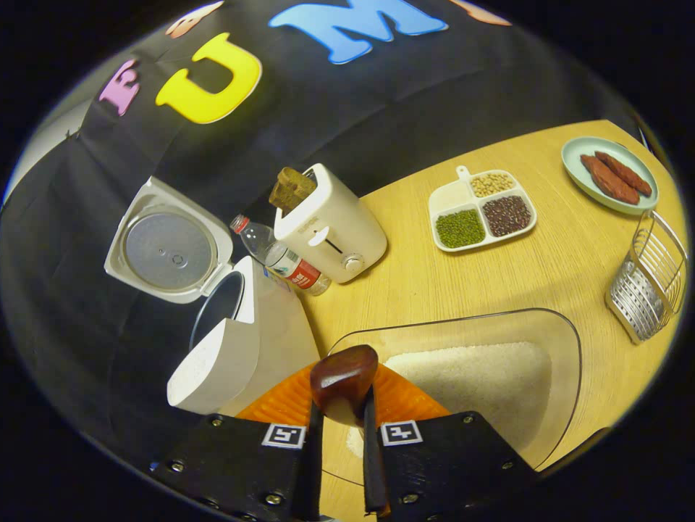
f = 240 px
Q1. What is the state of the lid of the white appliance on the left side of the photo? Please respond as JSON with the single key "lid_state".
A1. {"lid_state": "open"}

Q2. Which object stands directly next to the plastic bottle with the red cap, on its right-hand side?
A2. The white toaster stands directly to the right of the bottle.

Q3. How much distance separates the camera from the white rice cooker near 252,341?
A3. It's about 0.218 m away.

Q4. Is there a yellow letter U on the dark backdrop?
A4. Yes, there is.

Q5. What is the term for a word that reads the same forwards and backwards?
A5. A palindrome.

